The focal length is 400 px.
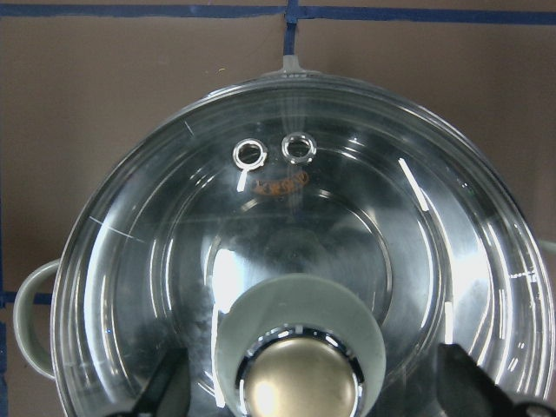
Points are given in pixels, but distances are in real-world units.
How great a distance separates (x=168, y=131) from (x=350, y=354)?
0.420 feet

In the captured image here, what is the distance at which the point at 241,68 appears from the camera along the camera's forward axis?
1.037ft

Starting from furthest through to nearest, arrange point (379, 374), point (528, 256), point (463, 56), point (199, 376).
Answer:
point (463, 56) > point (199, 376) > point (528, 256) > point (379, 374)

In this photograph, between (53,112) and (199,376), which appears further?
(53,112)

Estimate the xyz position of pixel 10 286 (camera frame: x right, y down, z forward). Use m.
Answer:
(-0.228, 0.067, 0.334)

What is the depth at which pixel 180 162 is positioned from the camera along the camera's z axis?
0.21m

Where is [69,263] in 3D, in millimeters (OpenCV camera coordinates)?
(-103, 28, 194)

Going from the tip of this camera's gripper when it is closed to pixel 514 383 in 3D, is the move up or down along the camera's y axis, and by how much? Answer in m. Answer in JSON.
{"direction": "down", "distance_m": 0.030}

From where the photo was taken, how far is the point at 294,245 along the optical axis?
29.0 cm

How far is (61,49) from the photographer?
0.32 meters

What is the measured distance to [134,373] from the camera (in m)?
0.22

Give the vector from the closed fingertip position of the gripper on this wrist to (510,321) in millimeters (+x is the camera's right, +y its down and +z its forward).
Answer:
(107, 0, 48)

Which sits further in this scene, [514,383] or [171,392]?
[514,383]

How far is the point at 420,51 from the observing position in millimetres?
311

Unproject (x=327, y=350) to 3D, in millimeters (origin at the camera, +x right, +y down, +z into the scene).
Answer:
(15, 47, 131)

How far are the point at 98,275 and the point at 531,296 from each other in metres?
0.22

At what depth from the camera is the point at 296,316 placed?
5.59 inches

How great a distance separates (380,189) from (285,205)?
0.217 ft

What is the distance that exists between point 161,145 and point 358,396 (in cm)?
14.0

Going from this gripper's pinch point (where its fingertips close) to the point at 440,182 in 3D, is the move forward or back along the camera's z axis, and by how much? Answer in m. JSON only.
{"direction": "forward", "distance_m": 0.052}

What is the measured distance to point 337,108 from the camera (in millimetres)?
201

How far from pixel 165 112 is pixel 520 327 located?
280 millimetres

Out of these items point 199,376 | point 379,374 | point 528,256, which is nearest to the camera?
point 379,374

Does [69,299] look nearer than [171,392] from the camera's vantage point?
No

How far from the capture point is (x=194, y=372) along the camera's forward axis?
270 mm

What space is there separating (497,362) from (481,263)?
0.171 feet

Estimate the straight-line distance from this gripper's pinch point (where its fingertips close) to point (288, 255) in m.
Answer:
0.13
